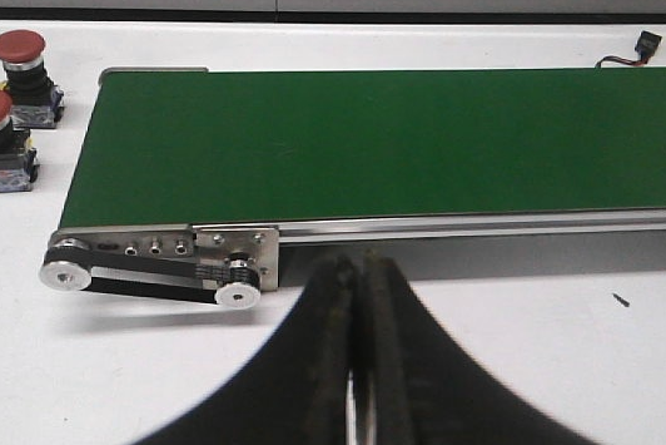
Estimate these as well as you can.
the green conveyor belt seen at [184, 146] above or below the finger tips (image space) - above
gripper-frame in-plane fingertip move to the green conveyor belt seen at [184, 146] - left 11 cm, down 6 cm
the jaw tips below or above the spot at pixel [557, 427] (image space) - above
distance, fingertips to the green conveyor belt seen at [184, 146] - 33 cm
